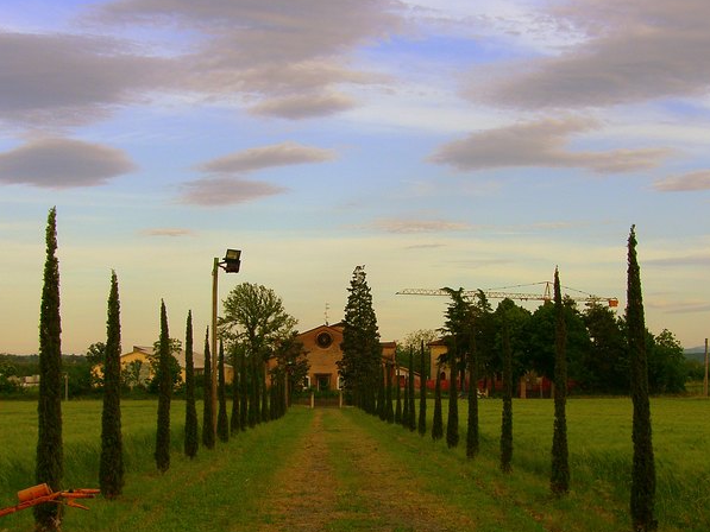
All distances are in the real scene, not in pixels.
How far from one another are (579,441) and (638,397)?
1463 centimetres

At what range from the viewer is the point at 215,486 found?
22414 mm

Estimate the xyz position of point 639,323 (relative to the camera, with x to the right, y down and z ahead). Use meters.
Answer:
(4.87, 1.00, 16.54)

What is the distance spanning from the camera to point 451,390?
38076mm

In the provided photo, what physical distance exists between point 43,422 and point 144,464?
13.4 meters

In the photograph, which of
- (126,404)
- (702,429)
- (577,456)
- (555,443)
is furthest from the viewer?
(126,404)

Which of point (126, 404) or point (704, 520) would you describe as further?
point (126, 404)

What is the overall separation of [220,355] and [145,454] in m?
11.8

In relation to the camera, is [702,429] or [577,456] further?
[702,429]

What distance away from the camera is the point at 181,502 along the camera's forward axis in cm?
1914

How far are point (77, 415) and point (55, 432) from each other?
39076mm

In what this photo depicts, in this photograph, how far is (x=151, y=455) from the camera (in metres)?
30.9

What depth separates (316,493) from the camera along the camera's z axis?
2122 centimetres

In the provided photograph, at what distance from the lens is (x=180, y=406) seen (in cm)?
7277

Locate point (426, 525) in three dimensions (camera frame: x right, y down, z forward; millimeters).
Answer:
(1212, 4423, 16279)

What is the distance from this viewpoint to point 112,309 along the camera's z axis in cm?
2130

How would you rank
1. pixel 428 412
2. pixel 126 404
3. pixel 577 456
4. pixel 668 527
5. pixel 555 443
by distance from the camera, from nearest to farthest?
pixel 668 527, pixel 555 443, pixel 577 456, pixel 428 412, pixel 126 404

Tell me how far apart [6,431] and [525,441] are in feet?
59.0

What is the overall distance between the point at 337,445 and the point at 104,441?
18.6 meters

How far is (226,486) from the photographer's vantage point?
22.4 metres

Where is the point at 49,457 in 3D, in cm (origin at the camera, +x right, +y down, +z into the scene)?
(-506, 319, 1585)

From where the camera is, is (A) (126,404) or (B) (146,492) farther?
(A) (126,404)

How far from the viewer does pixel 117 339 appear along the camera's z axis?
21.6m
